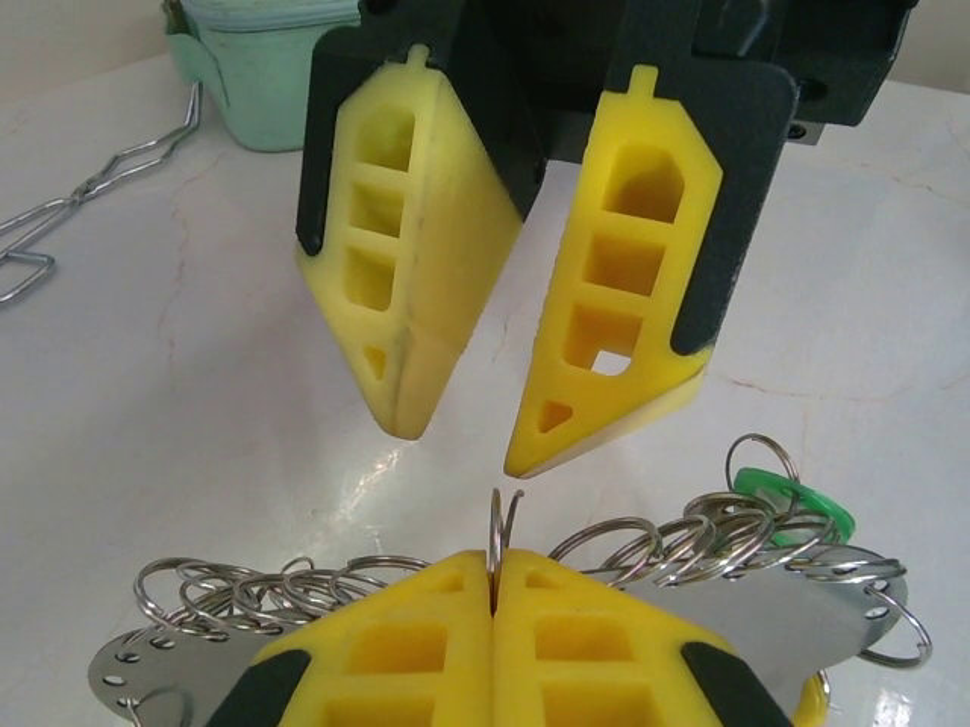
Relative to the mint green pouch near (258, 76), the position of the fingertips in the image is lower.
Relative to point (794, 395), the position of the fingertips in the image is lower.
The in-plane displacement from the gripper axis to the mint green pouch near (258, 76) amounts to 0.15 meters to the left and 0.07 meters up.
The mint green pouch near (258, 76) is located 0.38 meters from the end effector's fingertips.
